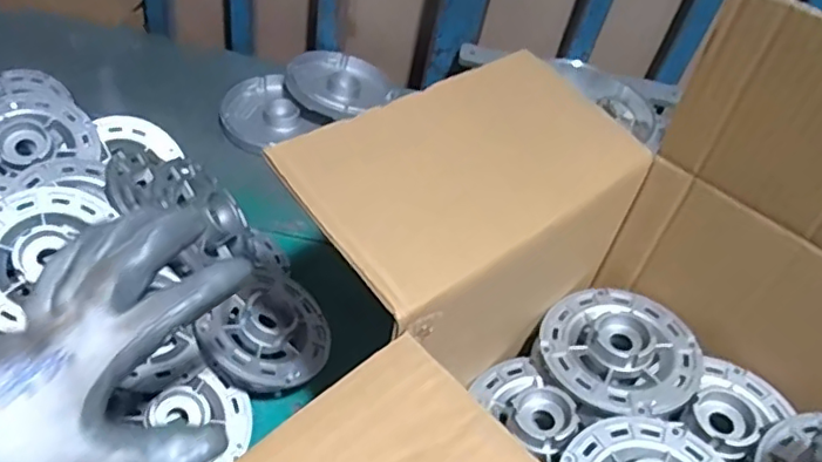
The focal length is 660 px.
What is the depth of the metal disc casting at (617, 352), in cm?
47.8
